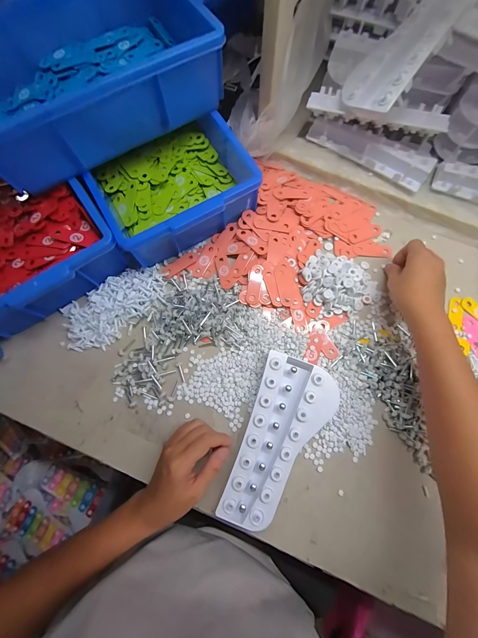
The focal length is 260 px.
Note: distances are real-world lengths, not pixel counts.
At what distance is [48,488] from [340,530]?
2.700ft

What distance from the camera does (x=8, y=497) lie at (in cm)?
73.9

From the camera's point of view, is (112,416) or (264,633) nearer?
(264,633)

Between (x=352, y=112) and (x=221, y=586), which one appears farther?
(x=352, y=112)

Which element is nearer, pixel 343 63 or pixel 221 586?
pixel 221 586

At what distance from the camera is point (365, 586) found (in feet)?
1.075

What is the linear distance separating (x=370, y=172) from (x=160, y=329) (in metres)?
0.480

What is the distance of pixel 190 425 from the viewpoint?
0.347 metres

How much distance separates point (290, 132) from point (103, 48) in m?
0.343

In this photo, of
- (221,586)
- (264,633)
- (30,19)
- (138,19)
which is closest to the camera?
(264,633)

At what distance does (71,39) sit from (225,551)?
32.84 inches

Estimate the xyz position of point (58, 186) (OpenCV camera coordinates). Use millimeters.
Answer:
(-284, -207, 401)

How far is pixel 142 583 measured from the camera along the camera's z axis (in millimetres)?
277

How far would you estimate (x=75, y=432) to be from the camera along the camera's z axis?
38.7 cm

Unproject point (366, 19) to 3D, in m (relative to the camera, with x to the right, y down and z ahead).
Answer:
(0.228, -0.534, 0.456)

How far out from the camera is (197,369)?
1.345ft

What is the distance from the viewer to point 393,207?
0.477m

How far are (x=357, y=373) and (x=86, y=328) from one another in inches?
17.25

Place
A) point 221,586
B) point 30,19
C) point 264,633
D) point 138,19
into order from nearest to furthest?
point 264,633 → point 221,586 → point 30,19 → point 138,19

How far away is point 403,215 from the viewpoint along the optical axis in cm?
47.5

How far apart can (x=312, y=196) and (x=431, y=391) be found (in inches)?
14.52

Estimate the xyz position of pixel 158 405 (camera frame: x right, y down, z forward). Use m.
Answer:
(-0.124, 0.133, 0.392)

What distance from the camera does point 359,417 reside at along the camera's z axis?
38.3cm
